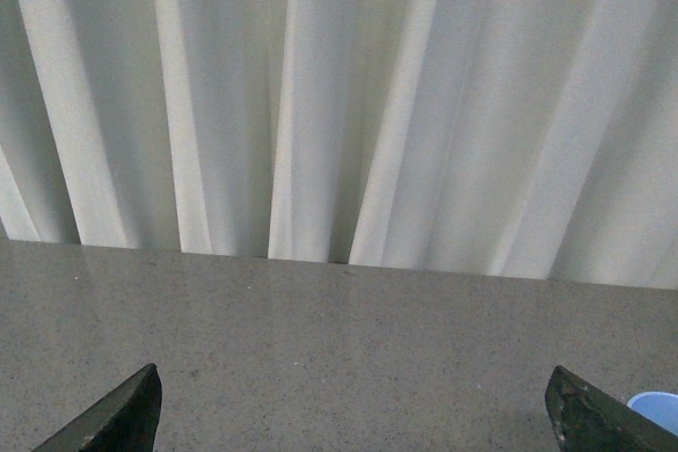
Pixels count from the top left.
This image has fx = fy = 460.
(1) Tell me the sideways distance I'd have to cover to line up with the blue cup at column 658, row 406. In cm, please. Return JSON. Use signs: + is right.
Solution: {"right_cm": 24.1}
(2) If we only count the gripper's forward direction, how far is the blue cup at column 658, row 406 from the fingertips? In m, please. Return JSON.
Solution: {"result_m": 0.160}
